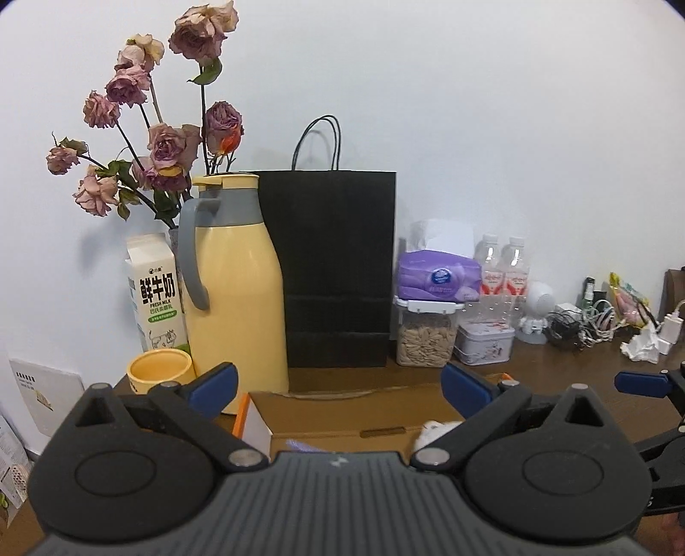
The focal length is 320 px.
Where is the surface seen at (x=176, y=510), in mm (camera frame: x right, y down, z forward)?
(-28, 38, 39)

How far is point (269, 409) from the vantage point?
13.54 inches

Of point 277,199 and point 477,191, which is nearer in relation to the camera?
point 277,199

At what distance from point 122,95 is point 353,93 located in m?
0.409

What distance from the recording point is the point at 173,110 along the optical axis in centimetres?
51.2

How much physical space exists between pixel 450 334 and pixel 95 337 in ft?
2.672

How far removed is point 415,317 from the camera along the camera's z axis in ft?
1.681

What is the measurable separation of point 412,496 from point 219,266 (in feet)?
1.123

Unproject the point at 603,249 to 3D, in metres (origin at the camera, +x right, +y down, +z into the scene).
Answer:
(0.701, -0.095, 0.631)

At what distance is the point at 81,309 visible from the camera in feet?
1.988

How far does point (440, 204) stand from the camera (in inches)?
23.25

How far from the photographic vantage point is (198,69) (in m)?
0.490

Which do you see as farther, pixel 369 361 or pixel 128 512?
pixel 369 361

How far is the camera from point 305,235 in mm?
495

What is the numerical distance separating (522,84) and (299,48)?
486mm

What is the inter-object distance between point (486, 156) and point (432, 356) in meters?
0.414

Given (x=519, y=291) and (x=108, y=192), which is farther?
(x=519, y=291)

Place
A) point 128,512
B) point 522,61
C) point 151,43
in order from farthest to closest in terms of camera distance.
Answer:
1. point 522,61
2. point 151,43
3. point 128,512

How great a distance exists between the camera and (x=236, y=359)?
0.377m

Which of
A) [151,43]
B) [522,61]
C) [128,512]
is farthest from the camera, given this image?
[522,61]

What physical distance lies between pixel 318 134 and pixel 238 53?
0.825ft

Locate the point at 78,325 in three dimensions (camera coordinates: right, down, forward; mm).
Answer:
(-676, 102, 616)

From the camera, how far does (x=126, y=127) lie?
509mm
